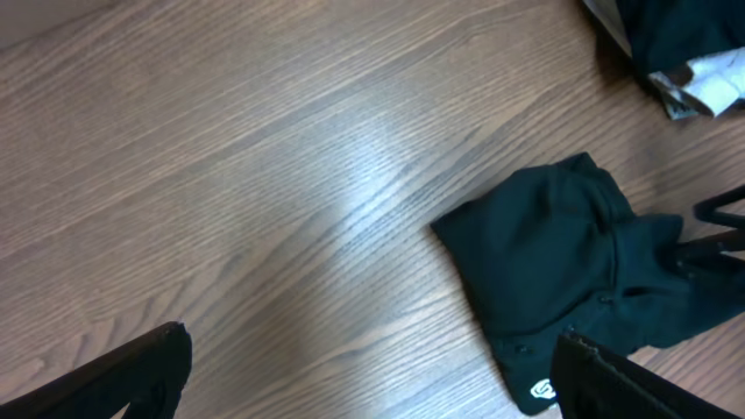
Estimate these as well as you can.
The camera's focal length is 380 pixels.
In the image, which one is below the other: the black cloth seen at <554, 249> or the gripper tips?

In the image, the gripper tips are below the black cloth seen at <554, 249>.

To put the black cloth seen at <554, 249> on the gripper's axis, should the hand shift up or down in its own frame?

Move down.

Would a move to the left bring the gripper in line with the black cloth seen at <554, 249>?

no

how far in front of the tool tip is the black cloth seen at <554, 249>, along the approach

Around 199 mm to go.

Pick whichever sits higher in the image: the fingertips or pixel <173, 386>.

In the image, the fingertips appear higher than pixel <173, 386>.

